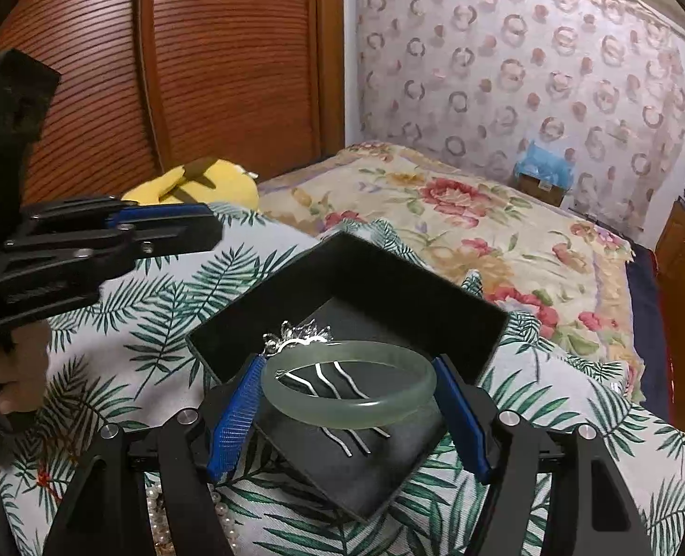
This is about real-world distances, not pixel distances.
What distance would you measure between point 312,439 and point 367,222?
2.414 ft

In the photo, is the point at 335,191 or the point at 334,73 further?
the point at 334,73

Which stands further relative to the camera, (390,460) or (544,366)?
(544,366)

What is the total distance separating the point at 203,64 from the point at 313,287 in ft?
2.945

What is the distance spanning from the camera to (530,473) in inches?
1.83

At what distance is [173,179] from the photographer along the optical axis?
55.8cm

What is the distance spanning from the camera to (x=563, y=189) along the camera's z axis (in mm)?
1278

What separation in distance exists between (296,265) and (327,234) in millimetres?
593

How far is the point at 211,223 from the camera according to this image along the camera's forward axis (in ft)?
0.416

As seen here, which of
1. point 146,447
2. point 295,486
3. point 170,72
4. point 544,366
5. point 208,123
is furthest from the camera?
point 208,123

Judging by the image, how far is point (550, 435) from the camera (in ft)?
0.204

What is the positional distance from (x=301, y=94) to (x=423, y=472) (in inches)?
49.66

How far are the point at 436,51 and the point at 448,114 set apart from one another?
460mm

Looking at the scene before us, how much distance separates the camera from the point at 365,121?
2019 millimetres

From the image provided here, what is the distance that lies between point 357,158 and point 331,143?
0.307 m

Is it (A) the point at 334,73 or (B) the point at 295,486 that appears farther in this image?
(A) the point at 334,73

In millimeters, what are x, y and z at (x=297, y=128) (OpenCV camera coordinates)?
(-192, -632, 1098)

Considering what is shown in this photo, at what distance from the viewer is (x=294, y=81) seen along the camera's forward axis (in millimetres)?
959

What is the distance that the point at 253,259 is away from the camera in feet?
0.902

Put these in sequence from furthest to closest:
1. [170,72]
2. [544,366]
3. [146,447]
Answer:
1. [170,72]
2. [544,366]
3. [146,447]

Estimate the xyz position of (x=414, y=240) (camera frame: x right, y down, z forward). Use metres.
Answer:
(0.194, -0.102, 0.763)

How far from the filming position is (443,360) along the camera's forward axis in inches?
4.12

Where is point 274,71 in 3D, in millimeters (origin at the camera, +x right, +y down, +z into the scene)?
(-258, -774, 864)
